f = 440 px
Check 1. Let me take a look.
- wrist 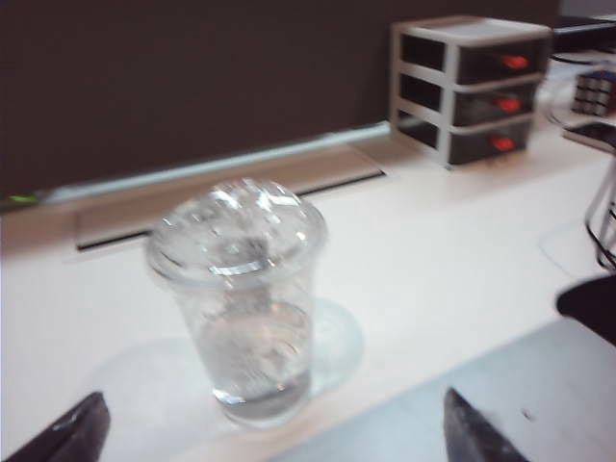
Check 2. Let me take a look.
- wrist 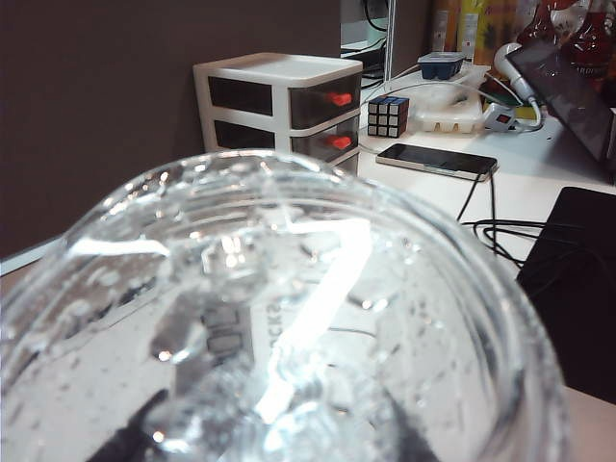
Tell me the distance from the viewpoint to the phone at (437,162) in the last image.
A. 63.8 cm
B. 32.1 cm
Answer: A
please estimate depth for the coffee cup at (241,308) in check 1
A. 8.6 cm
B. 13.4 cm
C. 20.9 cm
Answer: C
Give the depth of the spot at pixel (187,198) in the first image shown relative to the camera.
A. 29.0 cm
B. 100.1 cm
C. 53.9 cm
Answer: C
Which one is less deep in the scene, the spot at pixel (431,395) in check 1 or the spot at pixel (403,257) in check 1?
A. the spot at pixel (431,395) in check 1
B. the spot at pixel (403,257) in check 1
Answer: A
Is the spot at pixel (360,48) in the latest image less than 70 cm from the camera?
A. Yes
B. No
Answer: B
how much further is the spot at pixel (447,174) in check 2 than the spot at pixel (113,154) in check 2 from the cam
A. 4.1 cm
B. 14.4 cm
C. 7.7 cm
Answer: B
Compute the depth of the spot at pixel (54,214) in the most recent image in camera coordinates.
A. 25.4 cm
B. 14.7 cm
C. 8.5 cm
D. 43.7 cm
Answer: D
